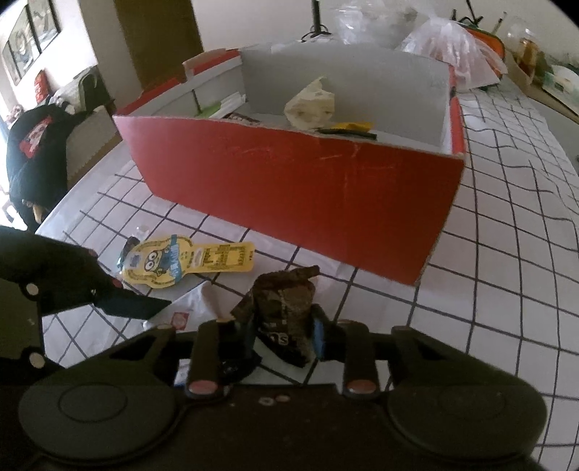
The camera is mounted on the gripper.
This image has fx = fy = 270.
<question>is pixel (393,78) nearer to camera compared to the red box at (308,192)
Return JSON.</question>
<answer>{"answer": false}</answer>
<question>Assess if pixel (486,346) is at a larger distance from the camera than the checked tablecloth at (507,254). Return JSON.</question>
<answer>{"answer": false}</answer>
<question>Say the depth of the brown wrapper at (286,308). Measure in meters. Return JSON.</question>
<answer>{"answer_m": 0.127}</answer>
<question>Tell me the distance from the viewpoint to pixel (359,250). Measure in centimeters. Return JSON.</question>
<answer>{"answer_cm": 17.1}</answer>
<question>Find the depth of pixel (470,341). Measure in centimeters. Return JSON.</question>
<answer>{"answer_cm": 14.2}</answer>
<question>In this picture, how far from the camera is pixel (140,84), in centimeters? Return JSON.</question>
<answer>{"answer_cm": 166.9}</answer>
